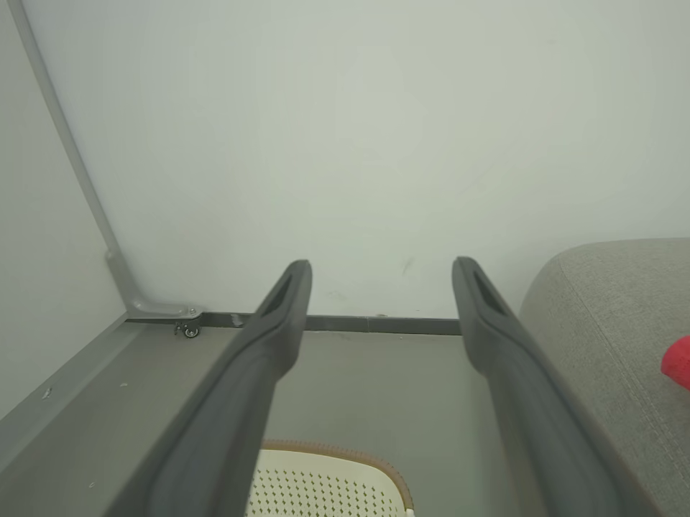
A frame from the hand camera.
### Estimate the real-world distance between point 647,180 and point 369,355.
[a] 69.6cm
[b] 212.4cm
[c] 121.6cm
[a]

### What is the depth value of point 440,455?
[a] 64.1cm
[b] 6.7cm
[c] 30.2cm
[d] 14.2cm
[a]

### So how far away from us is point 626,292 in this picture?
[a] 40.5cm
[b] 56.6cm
[a]

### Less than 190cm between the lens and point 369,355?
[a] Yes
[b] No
[a]

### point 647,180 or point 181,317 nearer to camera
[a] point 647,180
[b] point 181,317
[a]

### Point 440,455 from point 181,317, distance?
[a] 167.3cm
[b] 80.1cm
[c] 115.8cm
[b]

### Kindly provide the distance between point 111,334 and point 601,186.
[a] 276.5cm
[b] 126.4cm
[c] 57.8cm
[b]

